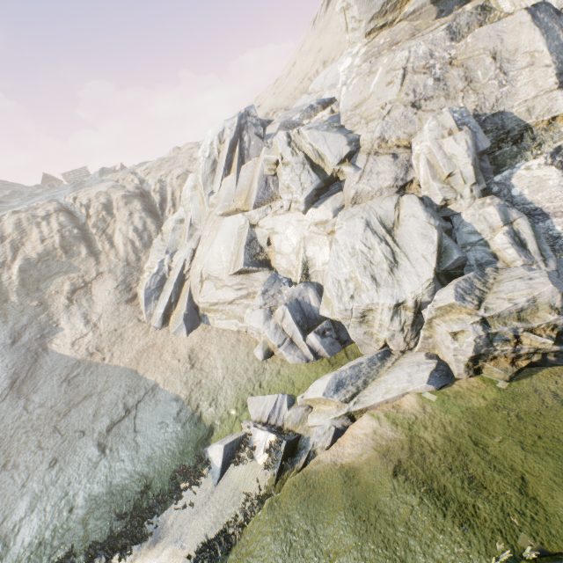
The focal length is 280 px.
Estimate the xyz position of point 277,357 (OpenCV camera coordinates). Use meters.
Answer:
(-0.18, 3.55, 13.14)

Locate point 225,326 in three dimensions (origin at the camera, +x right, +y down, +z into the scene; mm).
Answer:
(-3194, 2590, 16094)

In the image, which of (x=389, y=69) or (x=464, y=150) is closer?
(x=464, y=150)

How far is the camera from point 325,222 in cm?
1475

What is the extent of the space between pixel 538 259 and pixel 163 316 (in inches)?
729

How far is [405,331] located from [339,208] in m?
7.14

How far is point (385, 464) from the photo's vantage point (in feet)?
23.3

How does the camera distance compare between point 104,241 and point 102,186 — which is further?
point 102,186

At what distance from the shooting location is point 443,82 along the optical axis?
1330 centimetres

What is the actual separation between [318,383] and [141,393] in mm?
9232

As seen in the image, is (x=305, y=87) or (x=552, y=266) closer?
(x=552, y=266)

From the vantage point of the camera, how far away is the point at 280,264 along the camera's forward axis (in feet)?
50.5

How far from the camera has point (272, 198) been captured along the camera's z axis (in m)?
17.3

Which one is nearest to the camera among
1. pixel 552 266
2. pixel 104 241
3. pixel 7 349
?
pixel 552 266

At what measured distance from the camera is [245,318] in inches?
592

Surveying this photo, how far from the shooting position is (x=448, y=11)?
567 inches

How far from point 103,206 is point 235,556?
107 feet

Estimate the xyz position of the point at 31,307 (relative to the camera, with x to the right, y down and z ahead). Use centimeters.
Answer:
(-1835, 190, 2064)

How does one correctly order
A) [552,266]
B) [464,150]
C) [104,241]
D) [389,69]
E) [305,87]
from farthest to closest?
[305,87] → [104,241] → [389,69] → [464,150] → [552,266]

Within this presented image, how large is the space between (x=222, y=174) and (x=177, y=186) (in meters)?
12.1

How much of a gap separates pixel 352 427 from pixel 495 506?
3.97 m

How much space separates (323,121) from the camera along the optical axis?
1756 cm

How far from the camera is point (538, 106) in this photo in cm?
1106
